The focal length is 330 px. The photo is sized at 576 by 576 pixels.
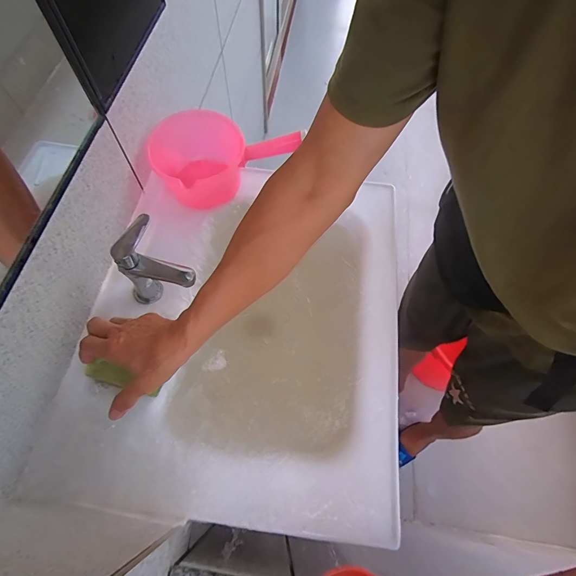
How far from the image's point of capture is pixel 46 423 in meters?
0.430

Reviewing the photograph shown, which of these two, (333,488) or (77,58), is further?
(333,488)

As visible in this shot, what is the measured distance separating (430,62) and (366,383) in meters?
0.411

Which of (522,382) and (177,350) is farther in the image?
(522,382)

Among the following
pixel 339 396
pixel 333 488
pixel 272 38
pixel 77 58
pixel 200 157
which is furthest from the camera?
pixel 272 38

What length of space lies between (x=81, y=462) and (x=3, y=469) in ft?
0.259

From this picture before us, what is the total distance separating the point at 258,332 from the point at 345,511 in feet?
0.933

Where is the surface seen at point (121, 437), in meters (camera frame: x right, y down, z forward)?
(-0.230, 0.207, 0.458)

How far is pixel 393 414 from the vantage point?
0.481 metres

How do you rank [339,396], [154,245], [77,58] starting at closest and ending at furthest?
[77,58]
[339,396]
[154,245]

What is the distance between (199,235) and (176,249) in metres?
0.052

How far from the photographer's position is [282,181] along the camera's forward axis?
0.347 meters

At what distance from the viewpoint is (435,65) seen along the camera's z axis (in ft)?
0.800

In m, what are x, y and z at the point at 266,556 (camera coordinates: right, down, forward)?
(-0.031, 0.374, 0.460)

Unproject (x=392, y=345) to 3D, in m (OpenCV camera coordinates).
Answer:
(0.170, 0.093, 0.535)

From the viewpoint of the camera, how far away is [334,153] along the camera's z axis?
301 mm

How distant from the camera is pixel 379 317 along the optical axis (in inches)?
22.22

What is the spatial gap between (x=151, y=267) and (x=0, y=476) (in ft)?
0.964

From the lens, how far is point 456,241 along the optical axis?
0.487 metres

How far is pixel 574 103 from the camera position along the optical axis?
20.8cm

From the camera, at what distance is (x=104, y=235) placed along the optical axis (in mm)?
515

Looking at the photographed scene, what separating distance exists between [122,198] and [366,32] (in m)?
0.461

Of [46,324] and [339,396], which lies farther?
[339,396]
